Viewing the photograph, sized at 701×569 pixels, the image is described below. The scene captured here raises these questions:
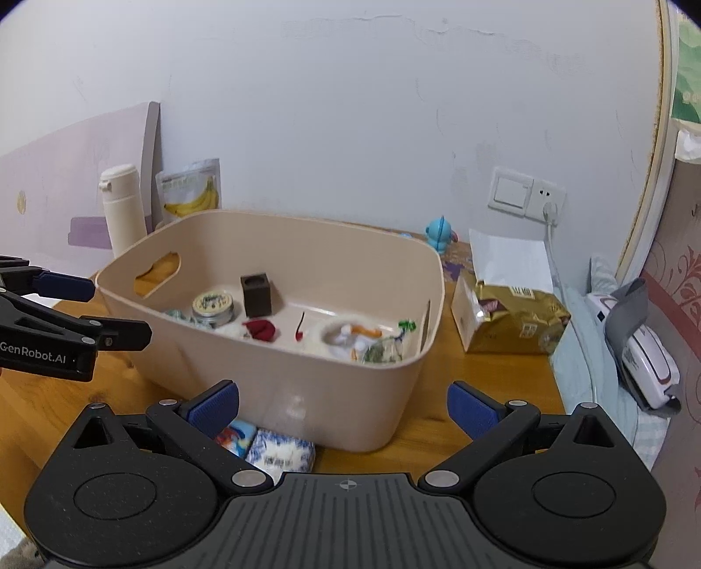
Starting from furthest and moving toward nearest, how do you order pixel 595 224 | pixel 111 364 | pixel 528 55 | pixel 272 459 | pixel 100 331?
pixel 595 224 > pixel 528 55 > pixel 111 364 > pixel 272 459 > pixel 100 331

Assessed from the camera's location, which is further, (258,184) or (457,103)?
(258,184)

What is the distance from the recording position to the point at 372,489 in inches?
2.16

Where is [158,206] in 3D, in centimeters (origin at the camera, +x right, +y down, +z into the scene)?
(-48.8, -26.2, 71.2)

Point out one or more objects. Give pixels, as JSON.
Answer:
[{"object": "bench", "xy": [482, 385]}]

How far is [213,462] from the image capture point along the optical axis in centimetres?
6.1

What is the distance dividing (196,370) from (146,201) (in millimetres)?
664

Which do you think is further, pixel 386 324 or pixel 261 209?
pixel 261 209

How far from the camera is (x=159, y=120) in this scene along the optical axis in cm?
61.8

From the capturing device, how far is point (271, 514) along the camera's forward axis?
0.154 feet

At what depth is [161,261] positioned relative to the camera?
50.1 centimetres

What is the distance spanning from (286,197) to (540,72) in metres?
0.617

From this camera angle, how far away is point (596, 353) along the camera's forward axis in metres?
0.370

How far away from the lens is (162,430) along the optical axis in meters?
0.071

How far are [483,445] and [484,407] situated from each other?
0.036 meters

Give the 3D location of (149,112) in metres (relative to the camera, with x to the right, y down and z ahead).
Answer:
(-0.477, -0.470, 0.572)

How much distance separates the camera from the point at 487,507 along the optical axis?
47 millimetres

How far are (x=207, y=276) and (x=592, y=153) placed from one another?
769 millimetres
